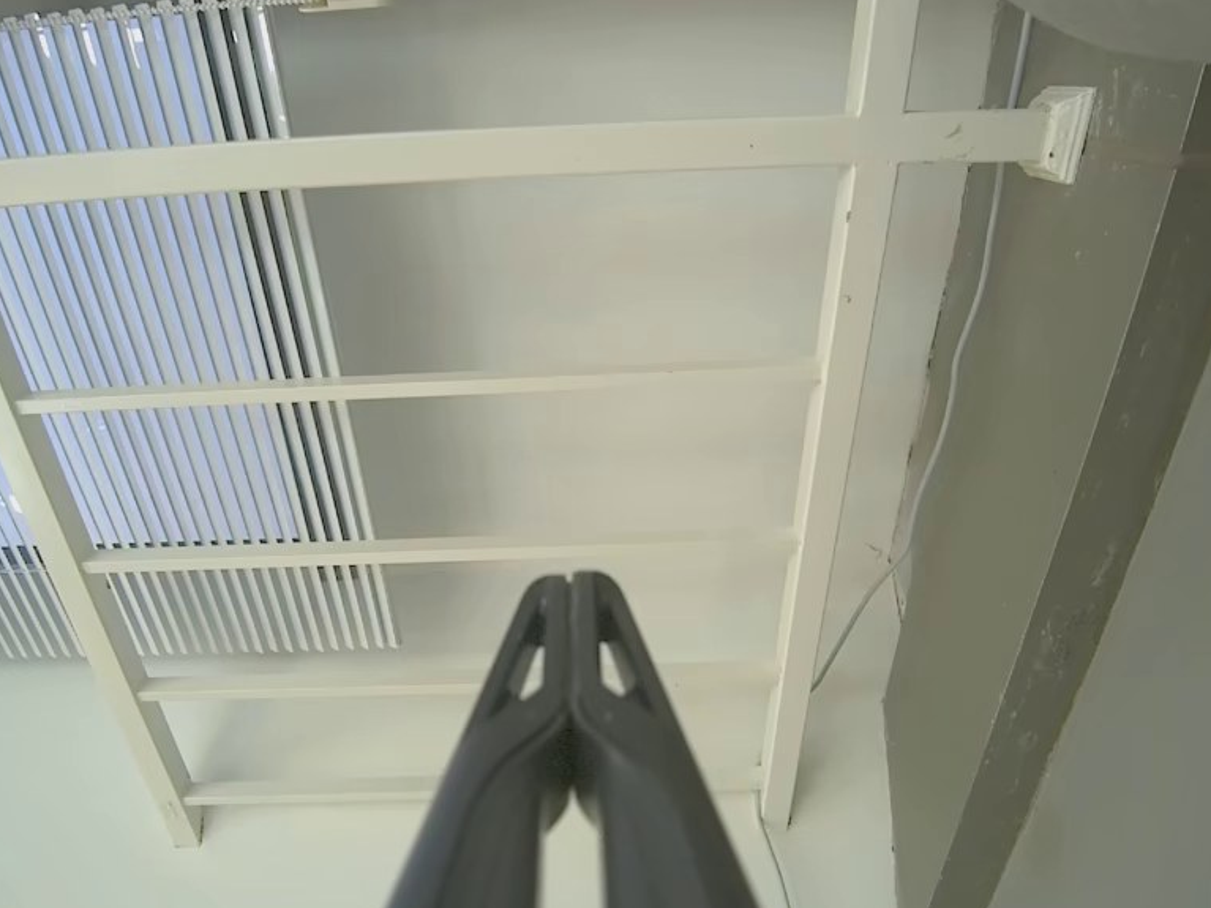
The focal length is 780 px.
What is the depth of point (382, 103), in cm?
86.6
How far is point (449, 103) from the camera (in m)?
0.863
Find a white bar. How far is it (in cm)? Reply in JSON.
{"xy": [381, 551], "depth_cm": 86.9}
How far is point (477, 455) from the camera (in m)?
1.082
